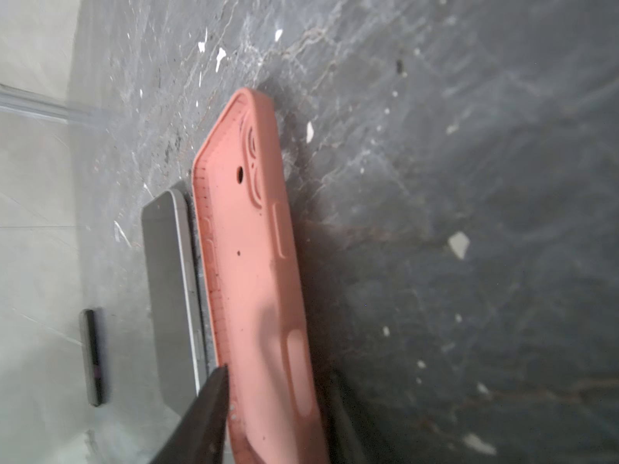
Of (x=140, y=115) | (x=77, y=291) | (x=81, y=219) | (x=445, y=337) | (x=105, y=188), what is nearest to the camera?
(x=445, y=337)

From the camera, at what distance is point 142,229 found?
0.216 meters

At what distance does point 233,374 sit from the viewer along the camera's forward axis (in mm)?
128

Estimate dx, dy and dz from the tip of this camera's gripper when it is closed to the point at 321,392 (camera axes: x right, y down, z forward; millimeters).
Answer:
(17, 8, 9)

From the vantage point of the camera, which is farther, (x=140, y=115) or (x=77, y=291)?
(x=77, y=291)

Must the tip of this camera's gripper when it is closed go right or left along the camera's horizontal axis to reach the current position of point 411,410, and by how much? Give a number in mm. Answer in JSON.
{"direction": "right", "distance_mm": 43}

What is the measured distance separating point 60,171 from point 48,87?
0.181 m

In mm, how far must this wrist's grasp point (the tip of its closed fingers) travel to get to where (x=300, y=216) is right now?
59

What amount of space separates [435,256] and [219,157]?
0.103 metres

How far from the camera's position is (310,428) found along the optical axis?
8.2cm

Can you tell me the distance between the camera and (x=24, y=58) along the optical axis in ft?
1.506

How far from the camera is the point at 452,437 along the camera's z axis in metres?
0.076

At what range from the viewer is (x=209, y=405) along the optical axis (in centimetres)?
7.0

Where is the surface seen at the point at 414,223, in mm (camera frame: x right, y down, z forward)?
(30, -2, 79)

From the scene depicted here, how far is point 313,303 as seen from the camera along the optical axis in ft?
0.339

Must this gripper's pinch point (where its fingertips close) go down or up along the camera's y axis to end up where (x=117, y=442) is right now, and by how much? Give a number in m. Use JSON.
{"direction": "down", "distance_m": 0.223}

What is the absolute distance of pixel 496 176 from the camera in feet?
0.223

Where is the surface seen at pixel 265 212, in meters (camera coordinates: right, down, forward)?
(-0.015, -0.006, 0.086)

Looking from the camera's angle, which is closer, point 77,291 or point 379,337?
point 379,337

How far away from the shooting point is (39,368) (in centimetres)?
48.0

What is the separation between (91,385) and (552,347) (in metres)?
0.581

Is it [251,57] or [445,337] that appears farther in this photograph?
[251,57]

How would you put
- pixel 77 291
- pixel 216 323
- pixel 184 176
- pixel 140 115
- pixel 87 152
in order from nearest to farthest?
pixel 216 323 < pixel 184 176 < pixel 140 115 < pixel 87 152 < pixel 77 291

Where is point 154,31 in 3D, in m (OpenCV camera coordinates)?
(-0.124, -0.150, 0.193)

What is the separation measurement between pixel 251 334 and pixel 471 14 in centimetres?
12.3

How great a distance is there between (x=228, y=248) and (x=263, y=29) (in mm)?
96

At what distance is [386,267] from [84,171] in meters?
0.552
